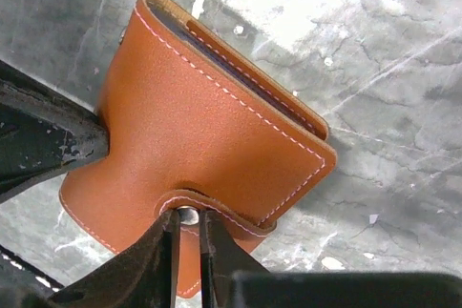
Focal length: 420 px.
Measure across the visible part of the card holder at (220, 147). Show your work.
Actual size ~ 7.7 cm
Edge pixels: (101, 94), (272, 228)
Size in pixels = sqrt((272 - 101)**2 + (228 - 94)**2) = 217 px
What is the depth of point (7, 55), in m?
0.175
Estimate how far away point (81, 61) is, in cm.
16.0
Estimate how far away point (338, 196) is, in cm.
14.6
